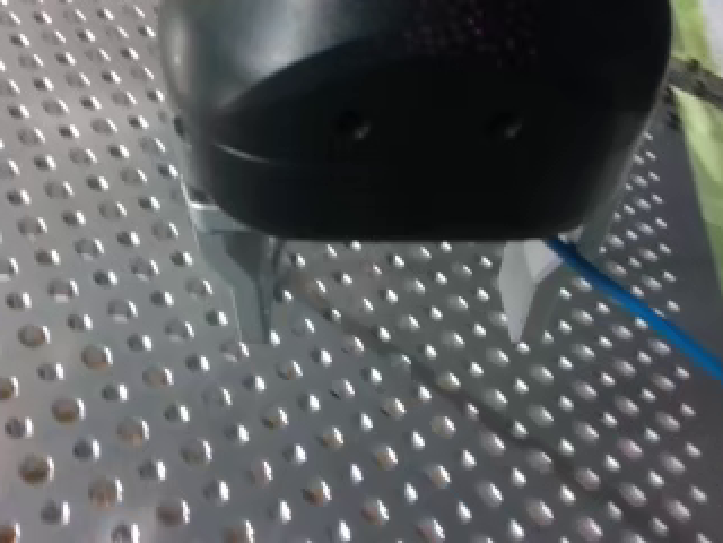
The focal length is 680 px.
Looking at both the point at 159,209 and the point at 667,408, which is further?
the point at 667,408

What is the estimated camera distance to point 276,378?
0.24m

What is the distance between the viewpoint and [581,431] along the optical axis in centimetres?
27.2

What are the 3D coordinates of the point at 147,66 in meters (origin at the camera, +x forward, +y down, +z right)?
(0.308, -0.091, -0.095)

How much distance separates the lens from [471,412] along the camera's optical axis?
0.846 ft

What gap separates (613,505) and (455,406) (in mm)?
69

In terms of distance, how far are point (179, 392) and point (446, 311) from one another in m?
0.12

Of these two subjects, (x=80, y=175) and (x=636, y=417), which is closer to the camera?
(x=80, y=175)

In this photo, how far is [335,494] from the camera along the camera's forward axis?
8.61 inches

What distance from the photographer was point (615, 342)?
0.31 meters

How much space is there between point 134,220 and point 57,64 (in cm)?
8.7

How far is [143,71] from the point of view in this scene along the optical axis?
0.30 meters

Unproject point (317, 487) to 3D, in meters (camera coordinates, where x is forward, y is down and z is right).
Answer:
(0.218, 0.069, -0.014)

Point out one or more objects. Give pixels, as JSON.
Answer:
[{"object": "blue cable", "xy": [676, 345]}]

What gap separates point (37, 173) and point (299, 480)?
0.482 feet

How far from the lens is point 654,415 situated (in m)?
0.29

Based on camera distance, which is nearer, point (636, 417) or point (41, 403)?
point (41, 403)

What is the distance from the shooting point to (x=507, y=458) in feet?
0.82
